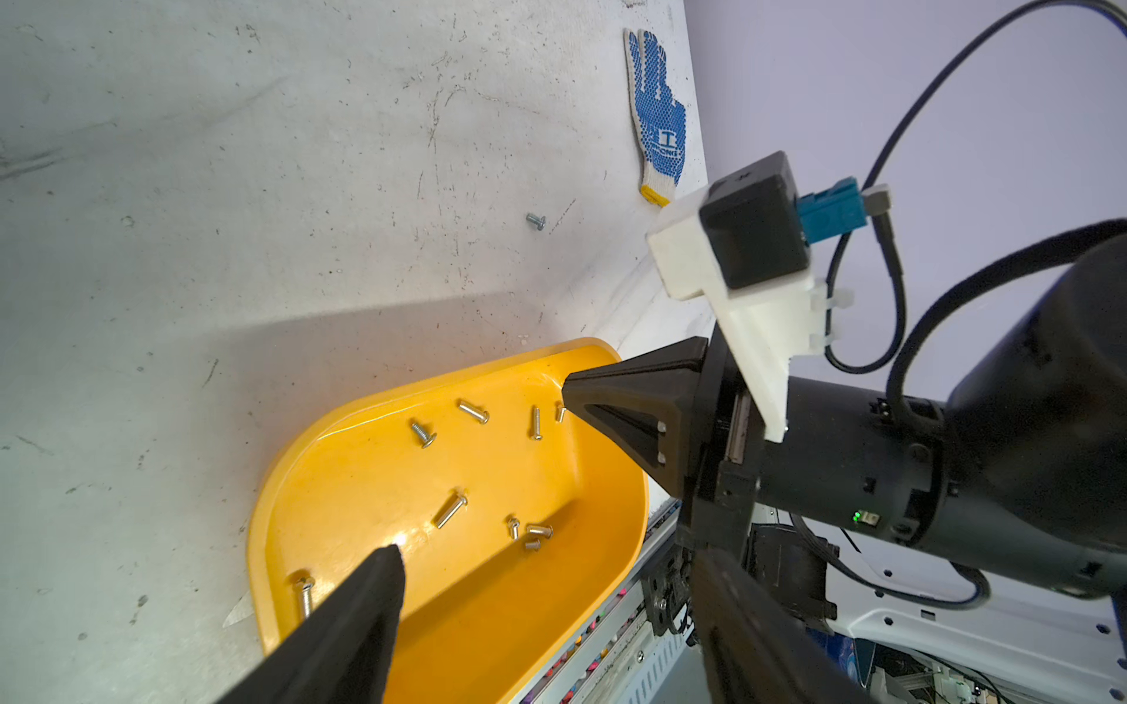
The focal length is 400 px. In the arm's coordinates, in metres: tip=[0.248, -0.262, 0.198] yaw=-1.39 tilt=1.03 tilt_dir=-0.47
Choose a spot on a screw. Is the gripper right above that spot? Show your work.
Screw: pixel (459, 497)
Going straight down, the gripper lands at: (329, 516)
Gap right in the image ≈ 0.079 m
Gap up in the image ≈ 0.005 m
Image right, in the arm's axes = (cos(yaw), sin(yaw)) = (cos(-1.39), sin(-1.39)) = (0.180, -0.984)
Image up, in the arm's axes = (-sin(yaw), cos(yaw)) = (0.984, 0.180)
Move = gap right × image right + gap up × image up = 0.079 × (0.180, -0.984) + 0.005 × (0.984, 0.180) = (0.019, -0.077) m
Target = tip + move = (0.248, -0.262) + (0.019, -0.077) = (0.267, -0.339) m
Distance to move = √(0.019² + (-0.077)²) = 0.079 m
Lined up (within 0.02 m)? 0.079 ≥ 0.02, so no
